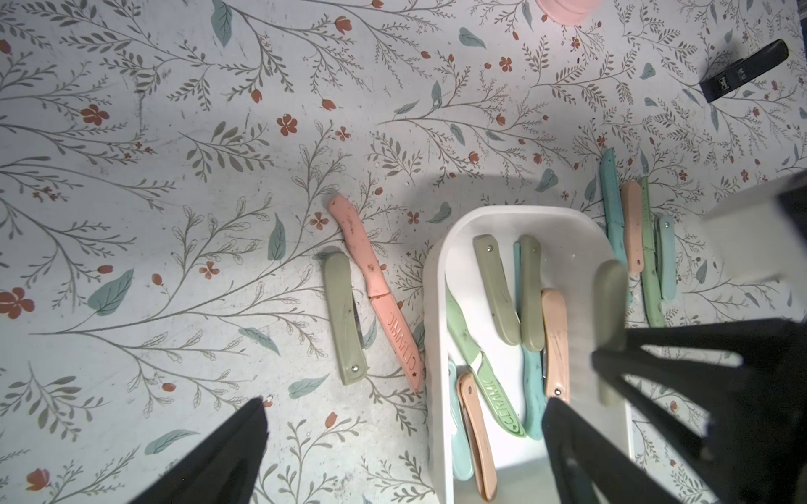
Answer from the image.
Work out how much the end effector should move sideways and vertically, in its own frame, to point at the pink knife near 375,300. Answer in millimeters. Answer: 23 mm left and 55 mm down.
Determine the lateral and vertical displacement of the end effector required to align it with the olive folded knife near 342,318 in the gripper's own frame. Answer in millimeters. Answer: 48 mm left and 58 mm down.
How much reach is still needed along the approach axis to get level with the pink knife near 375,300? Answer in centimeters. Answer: 13.2 cm.
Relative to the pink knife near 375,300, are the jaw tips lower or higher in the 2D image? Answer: Lower.
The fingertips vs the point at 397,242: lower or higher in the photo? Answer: Lower.
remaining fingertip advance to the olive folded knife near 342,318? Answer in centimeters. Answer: 11.5 cm.
